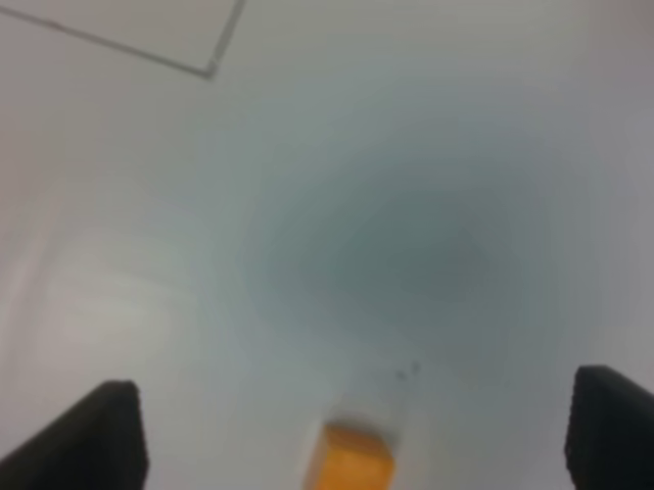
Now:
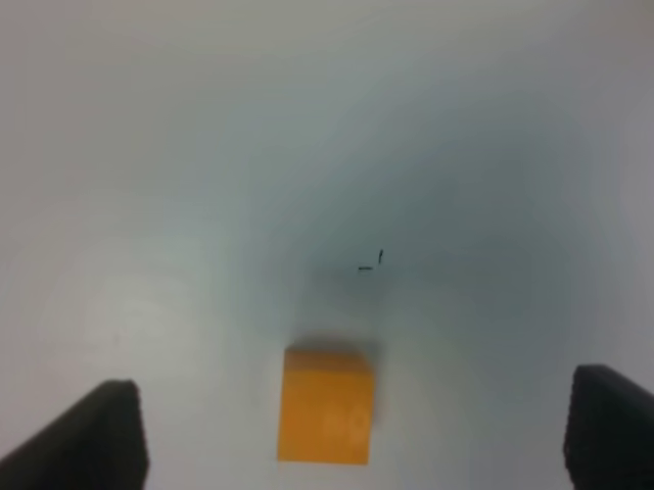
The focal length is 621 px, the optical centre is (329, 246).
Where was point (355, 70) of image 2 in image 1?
[433, 229]
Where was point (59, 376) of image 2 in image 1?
[153, 426]
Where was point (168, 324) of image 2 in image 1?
[247, 400]
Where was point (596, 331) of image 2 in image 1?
hidden
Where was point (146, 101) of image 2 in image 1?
[268, 221]
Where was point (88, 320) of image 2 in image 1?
[185, 385]
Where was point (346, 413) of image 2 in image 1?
out of view
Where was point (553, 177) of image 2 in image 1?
[567, 343]
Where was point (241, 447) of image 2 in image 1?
out of view
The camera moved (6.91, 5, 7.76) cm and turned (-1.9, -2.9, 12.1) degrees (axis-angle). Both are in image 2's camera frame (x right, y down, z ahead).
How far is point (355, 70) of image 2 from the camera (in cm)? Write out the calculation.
In image 1: (433, 229)
Lens distortion: small
With the camera's turn undone = (433, 229) rotated by (1.9, 2.9, -12.1) degrees = (457, 183)
Shift in y = 183 - 70 = 113 px
Pixels from centre = 183 - 246 = -63 px
Depth = (focal length · move down - pixels from centre · move ahead) / shift = (621 · 5 - (-63) · 7.76) / 113 = (3105 - (-488.88)) / 113 = 3593.88 / 113 = 31.8 cm
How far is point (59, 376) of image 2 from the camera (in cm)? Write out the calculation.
In image 1: (153, 426)
Lens distortion: small
With the camera's turn undone = (153, 426) rotated by (1.9, 2.9, -12.1) degrees = (226, 431)
Shift in x = 226 - 59 = 167 px
Pixels from centre = 226 - 329 = -103 px
Depth = (focal length · move right - pixels from centre · move ahead) / shift = (621 · 6.91 - (-103) · 7.76) / 167 = (4291.11 - (-799.28)) / 167 = 5090.39 / 167 = 30.5 cm
